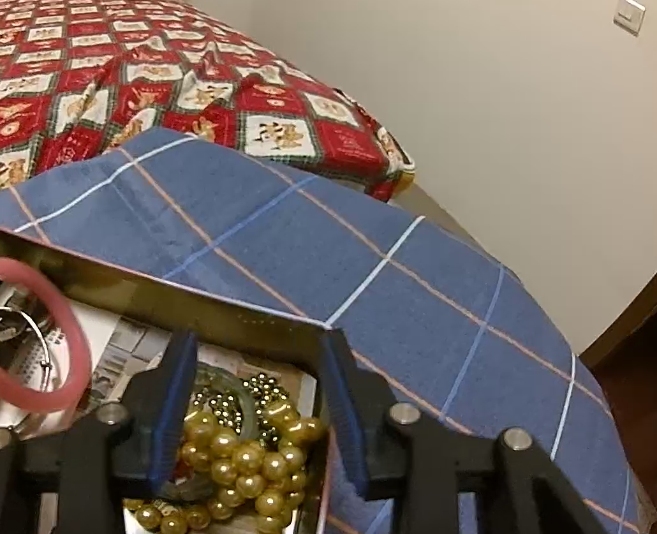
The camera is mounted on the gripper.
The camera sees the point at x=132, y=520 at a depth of 5 inches.
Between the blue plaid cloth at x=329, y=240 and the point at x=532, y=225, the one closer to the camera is the blue plaid cloth at x=329, y=240.
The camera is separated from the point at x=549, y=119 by 39 inches.
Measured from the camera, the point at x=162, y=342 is 8 inches away.
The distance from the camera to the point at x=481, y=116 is 47 inches.
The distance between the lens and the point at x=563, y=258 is 43 inches.
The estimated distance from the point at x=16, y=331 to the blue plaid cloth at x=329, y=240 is 8 inches.
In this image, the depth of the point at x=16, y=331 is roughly 6 inches.
